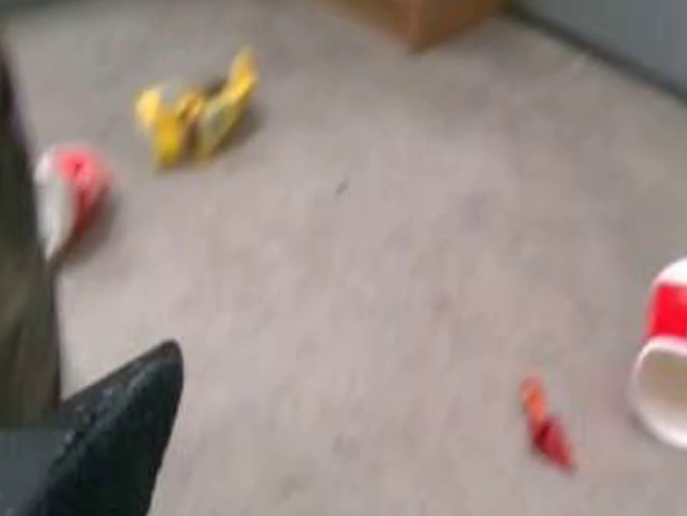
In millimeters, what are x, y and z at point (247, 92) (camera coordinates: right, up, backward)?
(-110, 143, -914)

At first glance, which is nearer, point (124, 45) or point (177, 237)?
point (177, 237)

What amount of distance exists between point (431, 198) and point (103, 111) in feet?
1.26

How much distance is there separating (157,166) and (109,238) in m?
0.12

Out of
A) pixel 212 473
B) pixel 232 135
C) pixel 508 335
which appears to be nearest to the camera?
pixel 212 473

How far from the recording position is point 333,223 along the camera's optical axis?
2.668 feet

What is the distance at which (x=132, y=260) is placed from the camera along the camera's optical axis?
0.73m

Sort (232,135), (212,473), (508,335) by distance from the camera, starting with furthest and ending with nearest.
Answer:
1. (232,135)
2. (508,335)
3. (212,473)

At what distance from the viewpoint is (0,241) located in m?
0.23

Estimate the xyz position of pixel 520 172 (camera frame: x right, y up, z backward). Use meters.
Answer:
(0.228, 0.082, -0.955)

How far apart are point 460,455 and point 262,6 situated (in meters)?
0.75

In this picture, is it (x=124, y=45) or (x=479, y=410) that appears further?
(x=124, y=45)

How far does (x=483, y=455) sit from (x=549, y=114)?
614mm

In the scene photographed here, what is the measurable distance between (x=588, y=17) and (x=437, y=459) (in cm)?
91.3

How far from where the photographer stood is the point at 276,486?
543 mm

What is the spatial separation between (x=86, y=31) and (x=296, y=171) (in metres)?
0.35

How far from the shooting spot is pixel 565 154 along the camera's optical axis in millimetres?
1010

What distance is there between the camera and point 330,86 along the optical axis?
1037 millimetres

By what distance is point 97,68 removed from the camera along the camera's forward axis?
0.98 meters

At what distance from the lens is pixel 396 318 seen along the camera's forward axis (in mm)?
704

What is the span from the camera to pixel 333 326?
68.5 cm

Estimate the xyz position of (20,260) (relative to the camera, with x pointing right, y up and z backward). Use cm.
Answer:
(-9.3, -0.1, -23.1)

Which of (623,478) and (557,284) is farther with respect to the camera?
(557,284)
